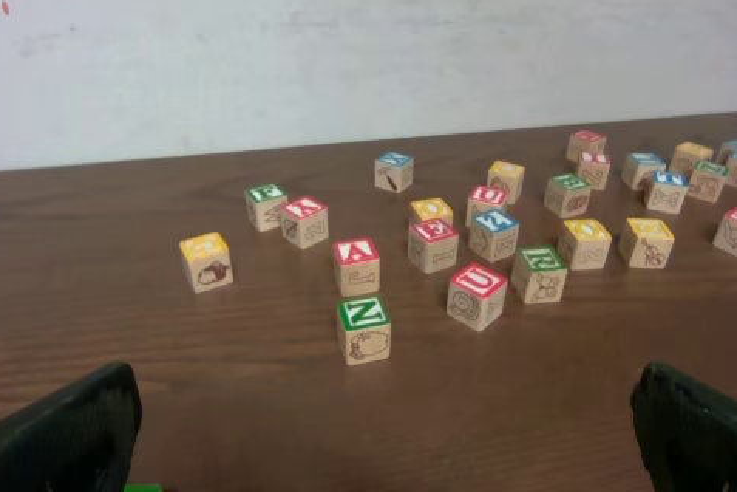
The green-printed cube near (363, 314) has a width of 3.1 cm.
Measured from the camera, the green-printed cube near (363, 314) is 31.4 cm away.
